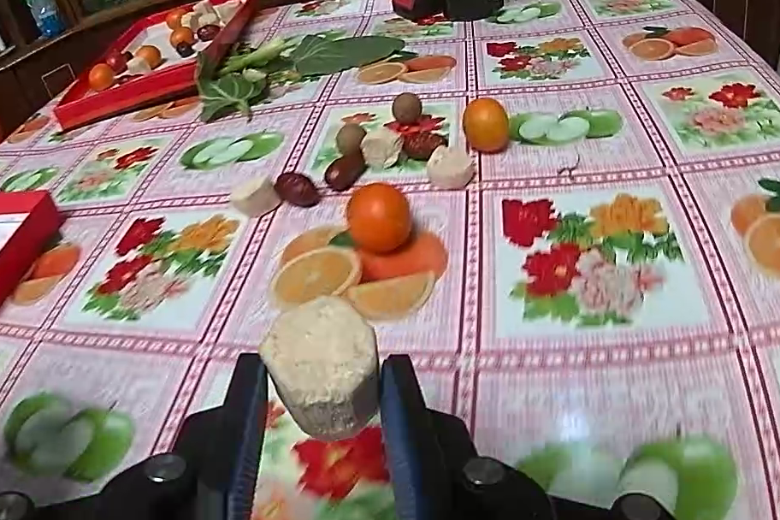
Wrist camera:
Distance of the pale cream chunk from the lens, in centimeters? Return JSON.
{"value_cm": 10.9}
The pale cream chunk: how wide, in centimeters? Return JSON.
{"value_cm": 2.4}
